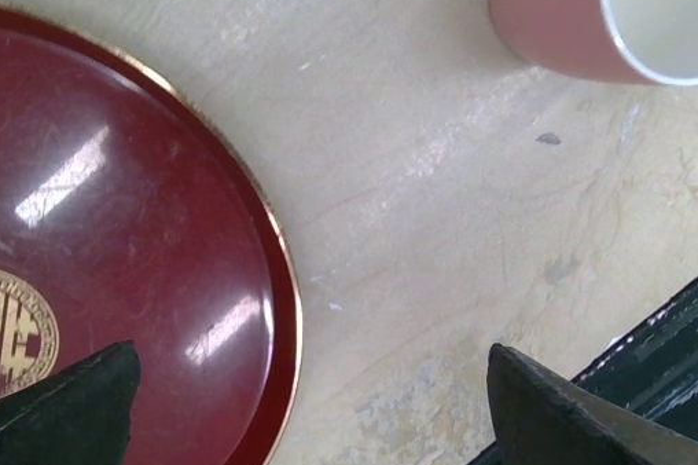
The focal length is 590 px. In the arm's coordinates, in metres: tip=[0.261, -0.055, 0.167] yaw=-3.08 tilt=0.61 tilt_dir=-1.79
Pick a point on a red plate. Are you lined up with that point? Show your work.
Red plate: at (13, 216)
Spot straight below the gripper: (267, 238)
Offset right in the image ≈ -0.114 m
Offset up in the image ≈ 0.010 m
Image right, in the arm's axes = (cos(yaw), sin(yaw)) = (cos(-3.08), sin(-3.08)) = (-0.998, -0.062)
Image up, in the arm's axes = (-sin(yaw), cos(yaw)) = (0.062, -0.998)
Move = offset right · image right + offset up · image up = -0.114 · (-0.998, -0.062) + 0.010 · (0.062, -0.998) = (0.114, -0.003) m
New position = tip + move = (0.261, -0.055) + (0.114, -0.003) = (0.375, -0.058) m
Distance to move = √(0.114² + (-0.003)²) = 0.114 m
Lined up (within 0.02 m)? 0.114 ≥ 0.02, so no
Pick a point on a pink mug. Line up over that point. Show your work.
Pink mug: at (632, 3)
Spot straight below the gripper: (267, 238)
Offset right in the image ≈ 0.178 m
Offset up in the image ≈ 0.111 m
Image right, in the arm's axes = (cos(yaw), sin(yaw)) = (cos(-3.08), sin(-3.08)) = (-0.998, -0.062)
Image up, in the arm's axes = (-sin(yaw), cos(yaw)) = (0.062, -0.998)
Move = offset right · image right + offset up · image up = 0.178 · (-0.998, -0.062) + 0.111 · (0.062, -0.998) = (-0.171, -0.122) m
New position = tip + move = (0.261, -0.055) + (-0.171, -0.122) = (0.090, -0.177) m
Distance to move = √((-0.171)² + (-0.122)²) = 0.210 m
Lined up already (within 0.02 m)? 0.210 ≥ 0.02, so no
